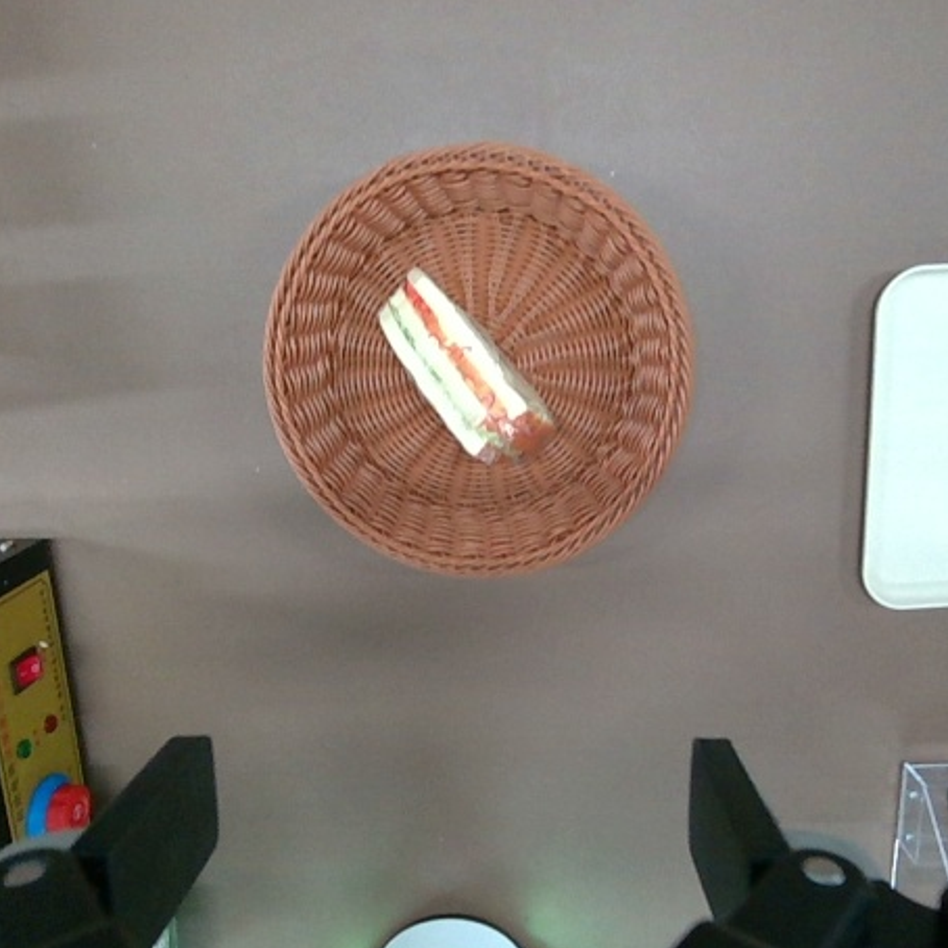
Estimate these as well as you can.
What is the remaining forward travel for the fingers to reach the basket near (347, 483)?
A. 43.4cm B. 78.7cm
A.
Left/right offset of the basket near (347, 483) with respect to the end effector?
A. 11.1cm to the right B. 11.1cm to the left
B.
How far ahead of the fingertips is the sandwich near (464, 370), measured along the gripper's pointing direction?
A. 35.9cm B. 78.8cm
A.
